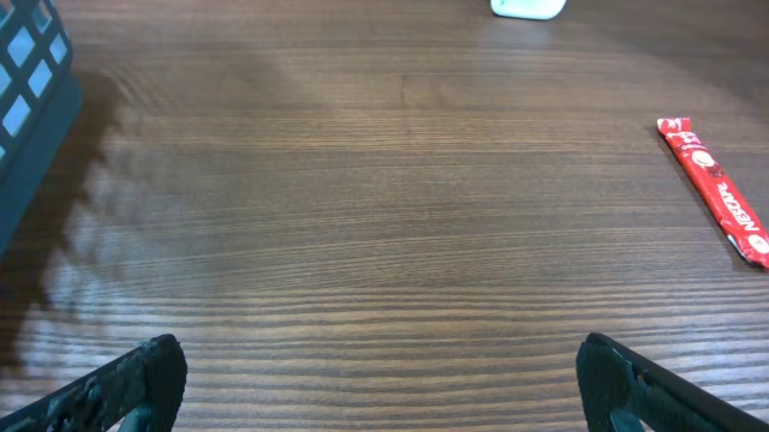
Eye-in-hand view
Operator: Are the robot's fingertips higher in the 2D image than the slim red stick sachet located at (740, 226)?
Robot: no
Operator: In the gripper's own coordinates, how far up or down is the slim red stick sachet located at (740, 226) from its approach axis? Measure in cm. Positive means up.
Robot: -6.6
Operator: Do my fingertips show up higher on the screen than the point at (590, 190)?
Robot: no
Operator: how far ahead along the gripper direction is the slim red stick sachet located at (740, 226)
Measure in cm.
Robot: 19.5
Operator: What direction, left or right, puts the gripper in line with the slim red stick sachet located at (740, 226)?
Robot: right
